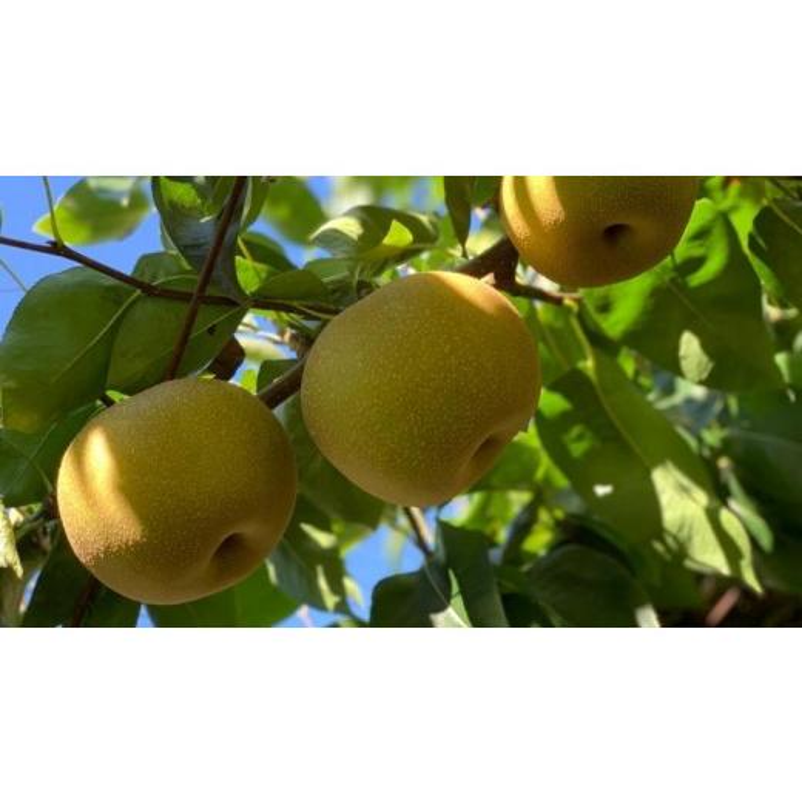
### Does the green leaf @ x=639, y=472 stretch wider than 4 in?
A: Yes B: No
B

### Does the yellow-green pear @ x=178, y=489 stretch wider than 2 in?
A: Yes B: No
A

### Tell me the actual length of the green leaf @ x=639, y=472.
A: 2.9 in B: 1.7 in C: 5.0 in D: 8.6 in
C

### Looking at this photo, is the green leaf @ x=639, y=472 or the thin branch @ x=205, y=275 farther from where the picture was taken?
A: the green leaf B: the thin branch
A

